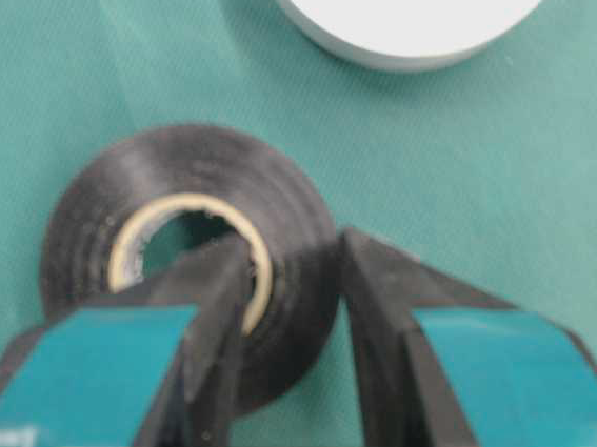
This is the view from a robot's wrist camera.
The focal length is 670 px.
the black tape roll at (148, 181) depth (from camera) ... 157 mm
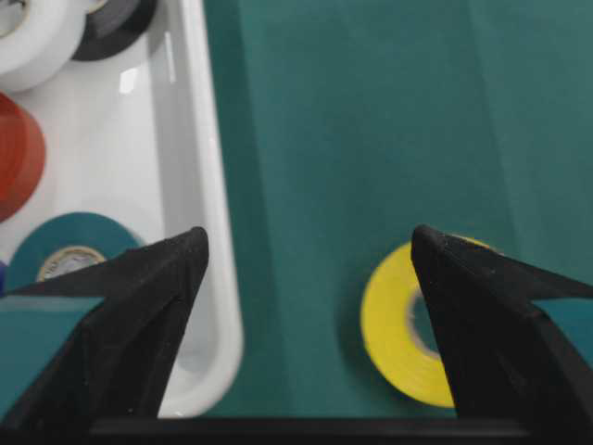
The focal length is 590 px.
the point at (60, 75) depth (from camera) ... 330 mm
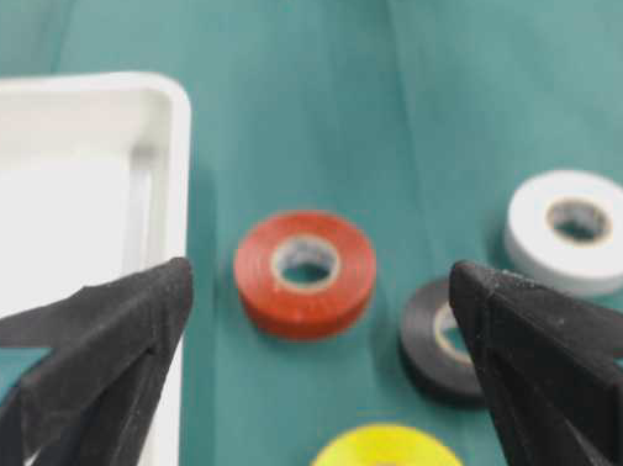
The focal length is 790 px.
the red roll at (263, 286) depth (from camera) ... 403 mm
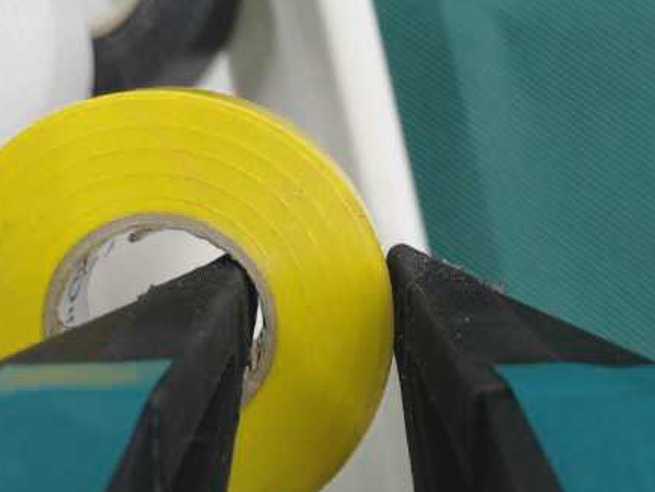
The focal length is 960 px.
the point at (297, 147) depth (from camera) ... 144 mm
